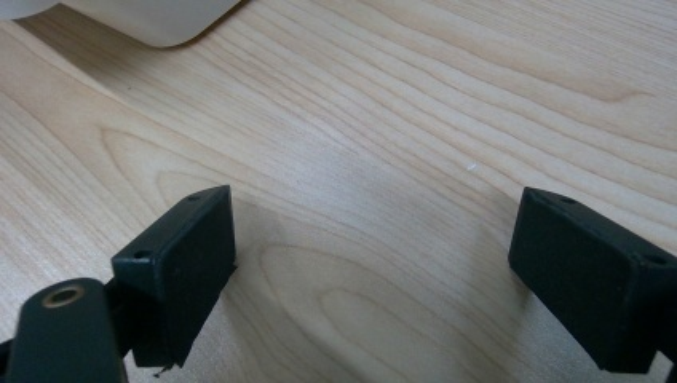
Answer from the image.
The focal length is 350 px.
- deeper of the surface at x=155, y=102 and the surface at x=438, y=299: the surface at x=155, y=102
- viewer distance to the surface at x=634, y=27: 14.6 cm
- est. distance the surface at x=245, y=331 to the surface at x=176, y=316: 3.2 cm
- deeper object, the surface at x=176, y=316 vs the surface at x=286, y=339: the surface at x=286, y=339
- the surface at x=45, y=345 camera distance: 4.7 cm
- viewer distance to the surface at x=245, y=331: 9.3 cm
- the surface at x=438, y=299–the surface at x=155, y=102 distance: 12.0 cm
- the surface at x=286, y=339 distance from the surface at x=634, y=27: 18.5 cm
